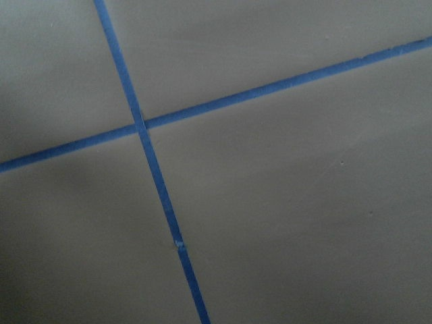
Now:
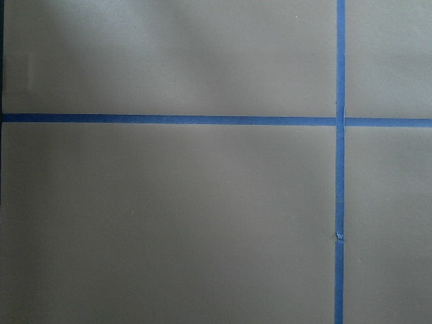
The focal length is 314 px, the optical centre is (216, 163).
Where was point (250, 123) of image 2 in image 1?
[46, 159]
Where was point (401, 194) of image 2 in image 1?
[229, 181]
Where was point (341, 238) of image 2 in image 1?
[182, 245]
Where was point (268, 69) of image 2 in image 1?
[44, 94]
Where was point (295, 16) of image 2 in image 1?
[51, 23]
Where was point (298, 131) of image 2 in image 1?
[99, 151]
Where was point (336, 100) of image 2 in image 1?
[128, 104]
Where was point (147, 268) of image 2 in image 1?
out of view
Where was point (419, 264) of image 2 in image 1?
[269, 245]
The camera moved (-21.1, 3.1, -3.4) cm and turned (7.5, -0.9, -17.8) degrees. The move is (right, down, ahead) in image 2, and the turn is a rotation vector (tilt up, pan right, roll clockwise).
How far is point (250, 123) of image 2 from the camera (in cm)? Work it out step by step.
Same point in image 1: (46, 159)
Lens distortion: small
With the camera's turn undone = (46, 159) rotated by (-7.5, 0.9, 17.8) degrees = (56, 149)
Parallax in x = 56 - 250 = -194 px
Pixels from centre = 56 - 216 = -160 px
Depth = (focal length * move right - pixels from centre * move ahead) / parallax = (314 * (-21.1) - (-160) * (-3.4)) / (-194) = (-6625.4 - 544) / (-194) = -7169.4 / (-194) = 37.0 cm
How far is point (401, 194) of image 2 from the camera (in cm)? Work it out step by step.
Same point in image 1: (229, 181)
Lens distortion: small
With the camera's turn undone = (229, 181) rotated by (-7.5, 0.9, 17.8) degrees = (221, 226)
Parallax in x = 221 - 401 = -180 px
Pixels from centre = 221 - 216 = 5 px
Depth = (focal length * move right - pixels from centre * move ahead) / parallax = (314 * (-21.1) - 5 * (-3.4)) / (-180) = (-6625.4 - (-17)) / (-180) = -6608.4 / (-180) = 36.7 cm
